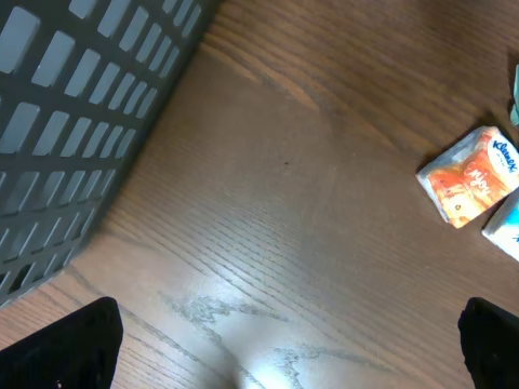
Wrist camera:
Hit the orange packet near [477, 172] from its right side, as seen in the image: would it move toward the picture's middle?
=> yes
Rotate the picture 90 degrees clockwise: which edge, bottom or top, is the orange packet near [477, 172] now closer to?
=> bottom
